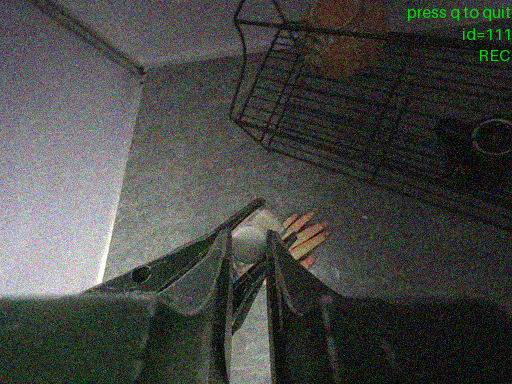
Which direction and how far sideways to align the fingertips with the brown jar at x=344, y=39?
right: 0.123 metres
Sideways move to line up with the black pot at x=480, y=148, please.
right: 0.280 metres
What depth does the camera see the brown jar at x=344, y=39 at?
0.410 metres
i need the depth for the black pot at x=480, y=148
0.379 metres
